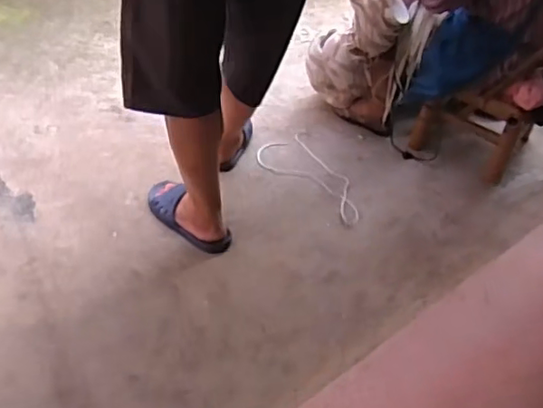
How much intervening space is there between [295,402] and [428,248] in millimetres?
606

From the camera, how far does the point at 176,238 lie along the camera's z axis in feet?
4.753

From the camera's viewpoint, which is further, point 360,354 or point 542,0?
point 542,0

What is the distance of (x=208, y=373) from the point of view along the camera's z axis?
1158 millimetres

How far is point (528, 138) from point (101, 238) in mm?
1468

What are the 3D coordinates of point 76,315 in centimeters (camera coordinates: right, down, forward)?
(-39.5, 22.4, 124.1)

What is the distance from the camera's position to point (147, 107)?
1.212m

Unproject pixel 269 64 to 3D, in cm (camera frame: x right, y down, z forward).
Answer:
(-0.5, -31.2, 131.1)

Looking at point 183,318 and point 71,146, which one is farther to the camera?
point 71,146

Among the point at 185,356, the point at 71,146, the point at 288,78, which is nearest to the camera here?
the point at 185,356

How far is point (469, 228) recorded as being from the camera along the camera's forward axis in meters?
1.589

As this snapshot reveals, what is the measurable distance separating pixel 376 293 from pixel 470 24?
2.623 feet

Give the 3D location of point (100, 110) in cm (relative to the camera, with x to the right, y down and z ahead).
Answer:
(-53.7, -29.7, 188.5)

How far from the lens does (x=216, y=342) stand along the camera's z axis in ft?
4.036

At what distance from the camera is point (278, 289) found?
1349 mm

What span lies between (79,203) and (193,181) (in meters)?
0.365

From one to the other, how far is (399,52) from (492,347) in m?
0.925

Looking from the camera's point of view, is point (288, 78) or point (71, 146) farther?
point (288, 78)

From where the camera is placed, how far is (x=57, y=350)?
3.872 feet

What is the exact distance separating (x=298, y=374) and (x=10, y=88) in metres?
1.386

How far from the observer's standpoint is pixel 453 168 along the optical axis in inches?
72.27

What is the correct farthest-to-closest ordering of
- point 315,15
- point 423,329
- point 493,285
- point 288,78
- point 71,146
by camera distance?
1. point 315,15
2. point 288,78
3. point 71,146
4. point 493,285
5. point 423,329

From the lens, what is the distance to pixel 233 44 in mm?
1355
